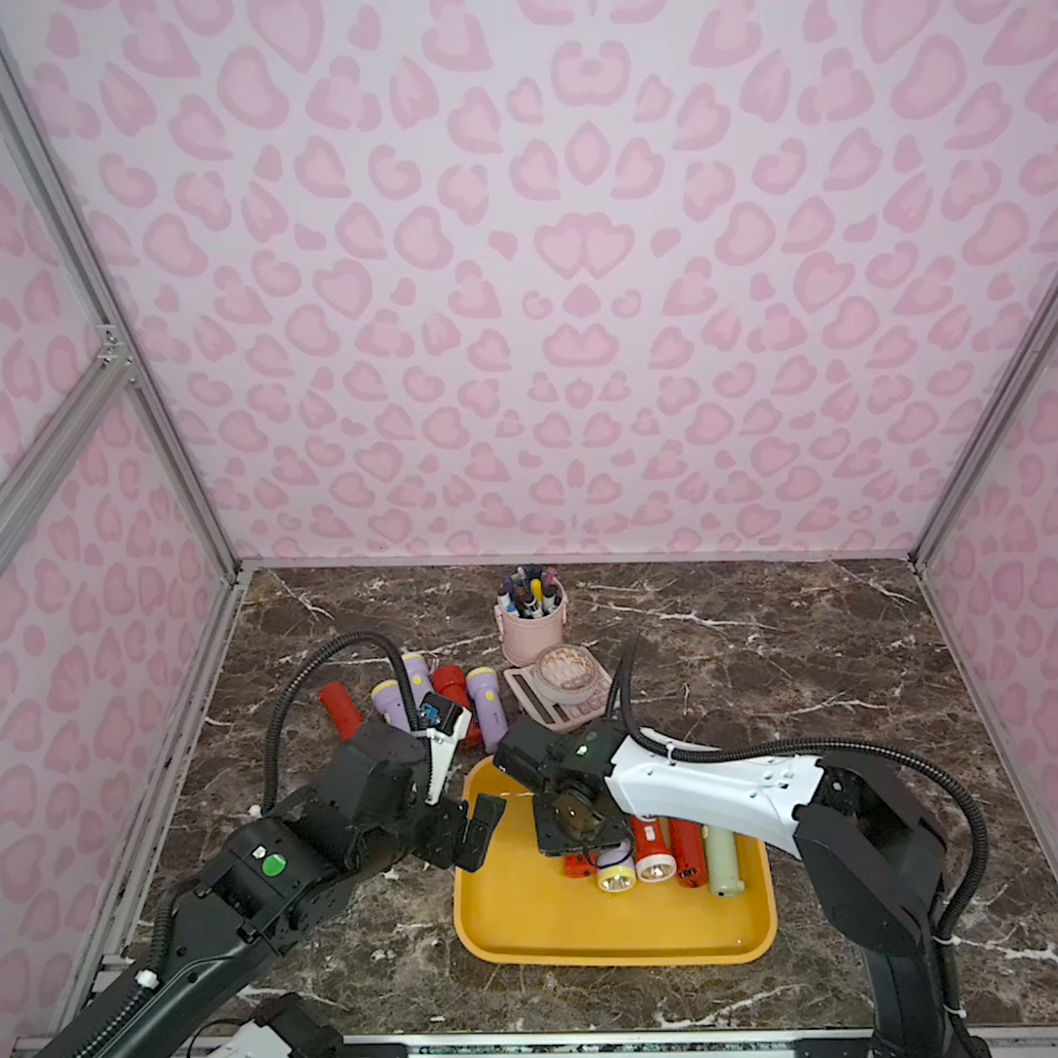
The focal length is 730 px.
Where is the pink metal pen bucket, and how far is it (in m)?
(528, 643), 1.074 m
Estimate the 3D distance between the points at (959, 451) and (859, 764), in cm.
80.7
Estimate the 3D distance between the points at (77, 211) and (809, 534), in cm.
112.0
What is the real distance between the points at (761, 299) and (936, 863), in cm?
71.9
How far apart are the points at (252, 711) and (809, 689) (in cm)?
80.9
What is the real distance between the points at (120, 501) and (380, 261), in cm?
47.1
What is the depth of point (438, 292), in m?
0.931
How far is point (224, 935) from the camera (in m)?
0.470
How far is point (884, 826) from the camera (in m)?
0.534
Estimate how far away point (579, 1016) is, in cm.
79.1
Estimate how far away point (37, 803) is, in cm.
82.3
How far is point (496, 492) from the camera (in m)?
1.162
